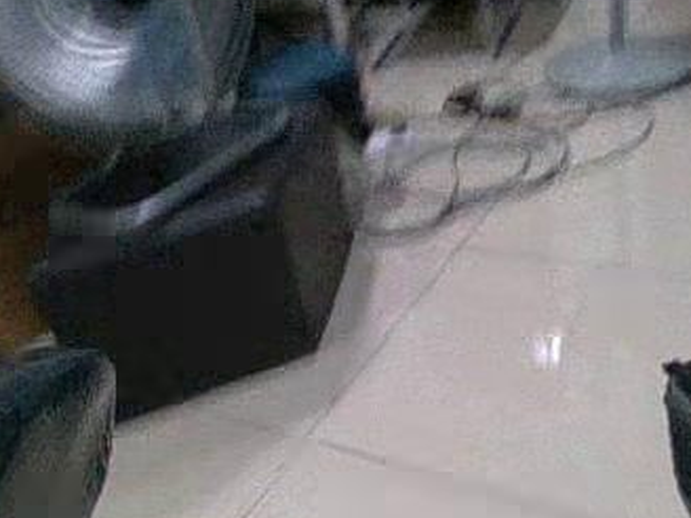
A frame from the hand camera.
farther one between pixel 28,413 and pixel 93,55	Pixel 93,55.
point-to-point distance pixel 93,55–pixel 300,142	33.4 cm.
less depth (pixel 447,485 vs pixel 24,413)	Pixel 24,413.
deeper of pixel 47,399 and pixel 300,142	Pixel 300,142.
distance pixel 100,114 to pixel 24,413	113.8 cm.
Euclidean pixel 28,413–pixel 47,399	0.4 cm.
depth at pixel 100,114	115.5 cm.
